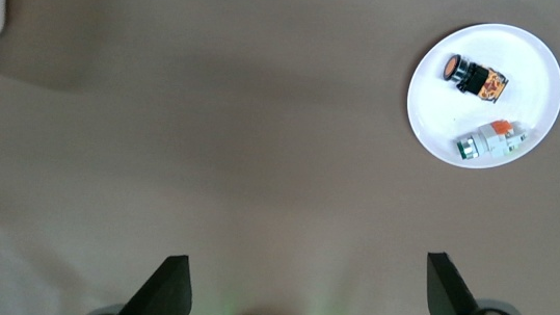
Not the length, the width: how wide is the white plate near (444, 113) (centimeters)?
approximately 18.4 cm
